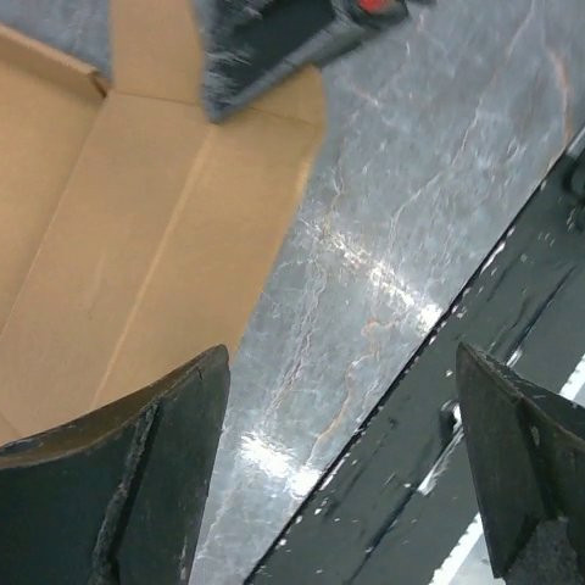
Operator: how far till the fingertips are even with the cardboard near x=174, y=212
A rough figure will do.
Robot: 73 mm
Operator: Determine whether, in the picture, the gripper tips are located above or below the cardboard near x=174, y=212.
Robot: below
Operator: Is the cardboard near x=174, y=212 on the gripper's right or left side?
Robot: left
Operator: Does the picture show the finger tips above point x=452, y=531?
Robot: yes
